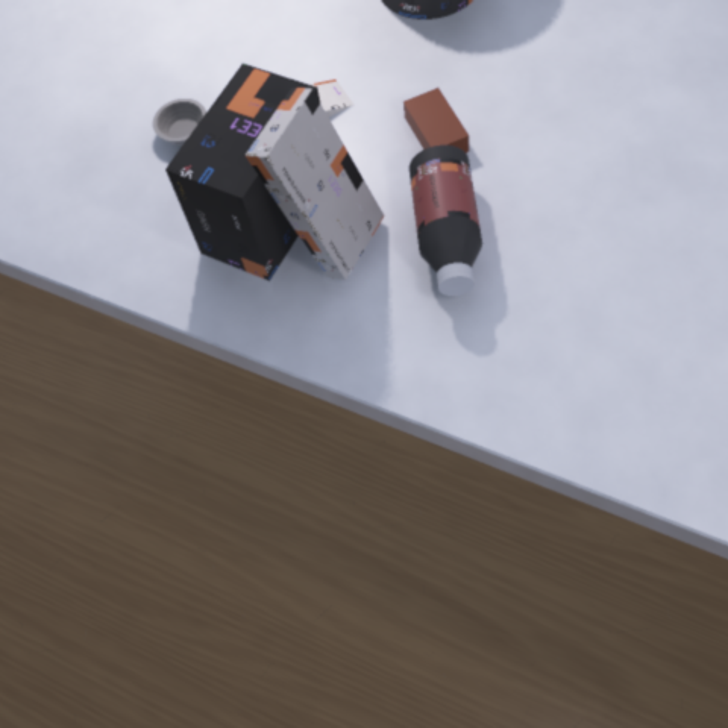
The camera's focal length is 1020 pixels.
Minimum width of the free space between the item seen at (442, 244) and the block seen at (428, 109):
22 millimeters
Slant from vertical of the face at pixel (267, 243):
0°
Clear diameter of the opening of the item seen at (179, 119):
46 millimeters
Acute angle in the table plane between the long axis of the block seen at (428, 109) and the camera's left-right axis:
67°
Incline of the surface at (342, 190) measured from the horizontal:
70°
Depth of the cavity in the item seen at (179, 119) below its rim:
16 millimeters
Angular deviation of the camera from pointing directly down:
29°
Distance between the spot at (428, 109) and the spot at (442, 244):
172 millimeters
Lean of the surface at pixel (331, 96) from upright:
71°
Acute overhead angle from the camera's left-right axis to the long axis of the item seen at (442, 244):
86°
